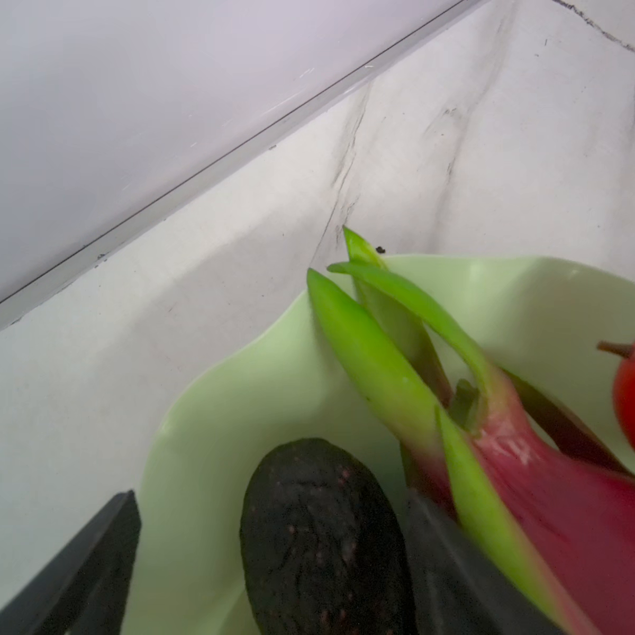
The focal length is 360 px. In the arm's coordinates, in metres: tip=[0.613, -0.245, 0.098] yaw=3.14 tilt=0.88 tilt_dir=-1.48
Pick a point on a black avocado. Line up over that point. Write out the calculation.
Black avocado: pixel (319, 538)
Spot straight below the gripper: (276, 515)
Offset right in the image ~ 0.012 m
Offset up in the image ~ -0.005 m
Image right, in the arm's axes = (cos(yaw), sin(yaw)) = (cos(3.14), sin(3.14)) = (-1.000, 0.002)
Image up, in the arm's axes = (-sin(yaw), cos(yaw)) = (-0.002, -1.000)
Move = offset right * image right + offset up * image up = 0.012 * (-1.000, 0.002) + (-0.005) * (-0.002, -1.000) = (-0.012, 0.005) m
New position = tip + move = (0.613, -0.245) + (-0.012, 0.005) = (0.601, -0.240) m
Distance to move = sqrt((-0.012)**2 + 0.005**2) = 0.013 m
Lined up before the move (within 0.02 m)? 0.013 < 0.02, so yes
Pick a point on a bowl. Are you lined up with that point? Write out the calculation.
Bowl: pixel (215, 418)
Spot straight below the gripper: (276, 515)
Offset right in the image ~ -0.019 m
Offset up in the image ~ 0.026 m
Image right, in the arm's axes = (cos(yaw), sin(yaw)) = (cos(3.14), sin(3.14)) = (-1.000, 0.002)
Image up, in the arm's axes = (-sin(yaw), cos(yaw)) = (-0.002, -1.000)
Move = offset right * image right + offset up * image up = -0.019 * (-1.000, 0.002) + 0.026 * (-0.002, -1.000) = (0.019, -0.026) m
New position = tip + move = (0.613, -0.245) + (0.019, -0.026) = (0.632, -0.271) m
Distance to move = sqrt(0.019**2 + (-0.026)**2) = 0.032 m
Lined up (within 0.02 m)? 0.032 >= 0.02, so no
